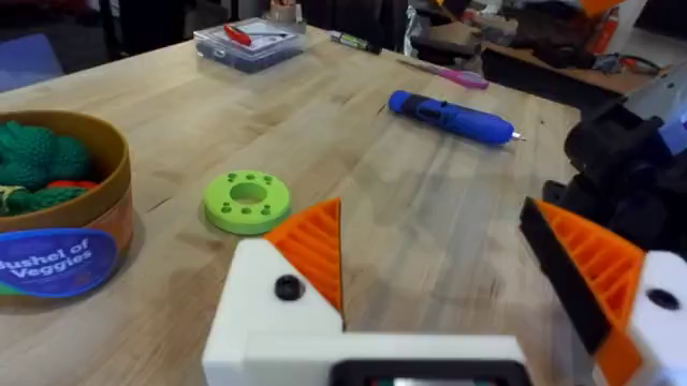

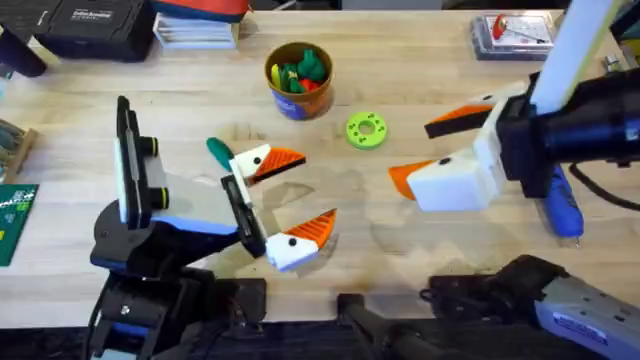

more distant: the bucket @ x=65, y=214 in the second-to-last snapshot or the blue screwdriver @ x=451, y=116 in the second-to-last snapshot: blue screwdriver
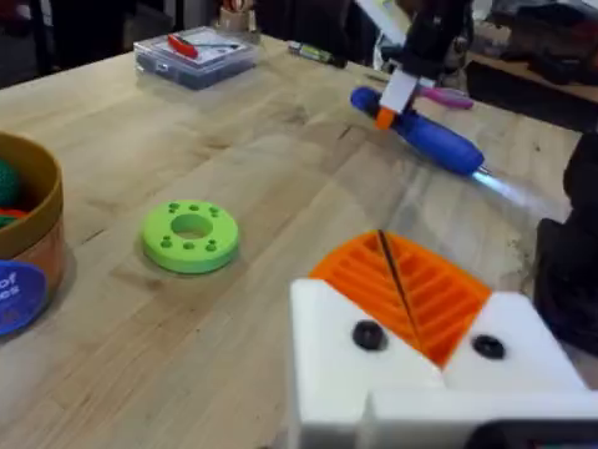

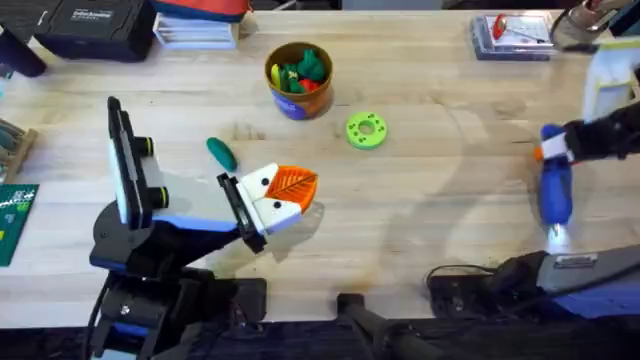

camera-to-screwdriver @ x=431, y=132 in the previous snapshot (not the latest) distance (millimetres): 633
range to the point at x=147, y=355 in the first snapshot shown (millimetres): 275
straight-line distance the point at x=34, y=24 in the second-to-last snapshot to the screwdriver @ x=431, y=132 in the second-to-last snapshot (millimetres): 2556
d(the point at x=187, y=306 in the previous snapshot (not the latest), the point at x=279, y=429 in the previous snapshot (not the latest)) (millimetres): 121
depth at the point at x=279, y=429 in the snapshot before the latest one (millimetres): 292
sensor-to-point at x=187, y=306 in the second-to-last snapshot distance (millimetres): 358
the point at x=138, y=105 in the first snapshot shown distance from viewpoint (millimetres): 545
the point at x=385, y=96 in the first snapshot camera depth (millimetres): 719
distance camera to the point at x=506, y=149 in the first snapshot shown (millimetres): 634
